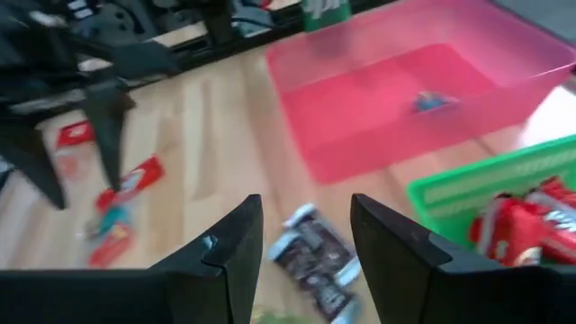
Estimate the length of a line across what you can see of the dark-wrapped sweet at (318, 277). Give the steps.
Actual span ≈ 2.7 cm
Endpoints: (304, 291), (329, 268)
Span in pixels = √((329 - 304)² + (291 - 268)²) = 34 px
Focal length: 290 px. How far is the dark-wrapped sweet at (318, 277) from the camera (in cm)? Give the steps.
Distance from the camera = focal length · actual span / span in pixels = 290 · 2.7 / 34 = 23.0 cm
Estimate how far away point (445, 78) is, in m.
0.35
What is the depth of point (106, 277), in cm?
3.4
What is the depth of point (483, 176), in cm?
21.6
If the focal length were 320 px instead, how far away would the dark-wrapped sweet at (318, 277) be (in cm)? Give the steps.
Distance from the camera = focal length · actual span / span in pixels = 320 · 2.7 / 34 = 25.4 cm
